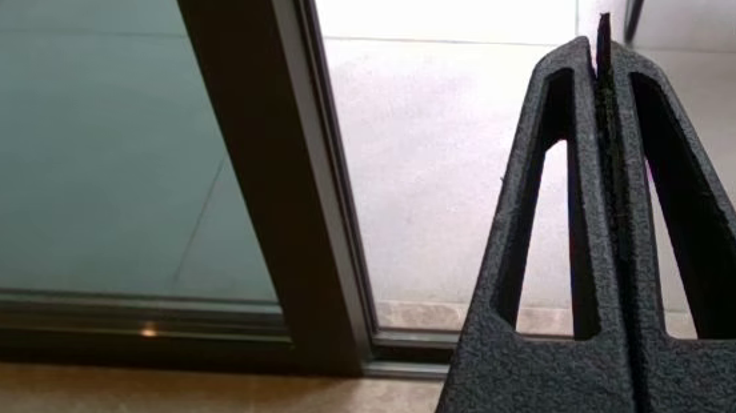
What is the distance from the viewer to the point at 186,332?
1240 millimetres

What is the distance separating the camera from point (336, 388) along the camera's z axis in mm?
1241

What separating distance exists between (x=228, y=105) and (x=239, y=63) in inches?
2.17

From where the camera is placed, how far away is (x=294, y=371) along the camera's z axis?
49.43 inches

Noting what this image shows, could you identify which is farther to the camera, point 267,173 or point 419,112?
point 419,112

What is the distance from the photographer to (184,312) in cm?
125.4

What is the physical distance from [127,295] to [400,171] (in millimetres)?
490

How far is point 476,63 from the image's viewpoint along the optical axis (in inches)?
65.87

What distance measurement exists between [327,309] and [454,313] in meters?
0.263

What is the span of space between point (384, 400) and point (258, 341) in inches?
7.38

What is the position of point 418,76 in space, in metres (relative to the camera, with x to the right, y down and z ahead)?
(0.096, -0.249, 1.665)

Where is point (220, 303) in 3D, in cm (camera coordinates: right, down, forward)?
(-19.3, 12.8, 123.9)

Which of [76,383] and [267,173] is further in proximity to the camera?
[76,383]

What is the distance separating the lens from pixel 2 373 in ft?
4.353

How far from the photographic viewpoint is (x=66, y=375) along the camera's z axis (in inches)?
51.61

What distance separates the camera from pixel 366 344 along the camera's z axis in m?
1.235

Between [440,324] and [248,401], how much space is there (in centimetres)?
28.5

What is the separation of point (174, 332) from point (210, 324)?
48 millimetres

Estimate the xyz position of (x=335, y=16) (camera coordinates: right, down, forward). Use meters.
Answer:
(-0.066, -0.392, 1.799)

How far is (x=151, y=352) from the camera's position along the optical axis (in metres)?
1.273
